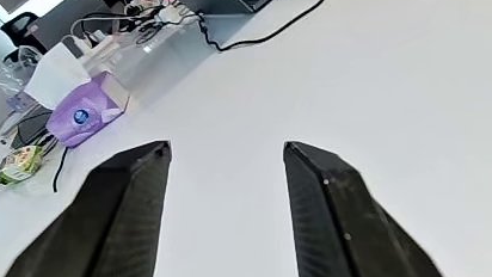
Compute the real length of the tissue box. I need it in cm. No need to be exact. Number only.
13

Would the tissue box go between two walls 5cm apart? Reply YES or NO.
NO

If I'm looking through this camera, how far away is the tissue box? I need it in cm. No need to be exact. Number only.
57

